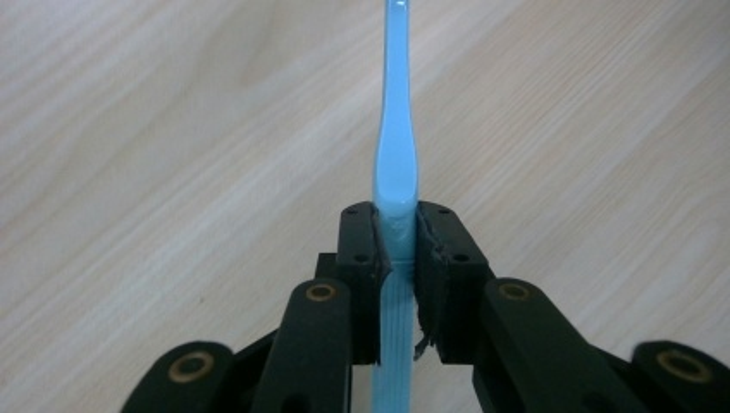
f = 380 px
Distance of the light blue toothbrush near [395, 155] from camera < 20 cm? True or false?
true

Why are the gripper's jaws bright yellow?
They aren't yellow; they're black.

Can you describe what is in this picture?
A black two-jawed gripper is holding a long, thin, light blue plastic object above a pale wood-grain surface.

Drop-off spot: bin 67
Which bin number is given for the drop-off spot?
Bin 67.

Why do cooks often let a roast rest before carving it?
Resting helps the meat keep more of its juices when it is cut.

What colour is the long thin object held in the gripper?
It is light blue.

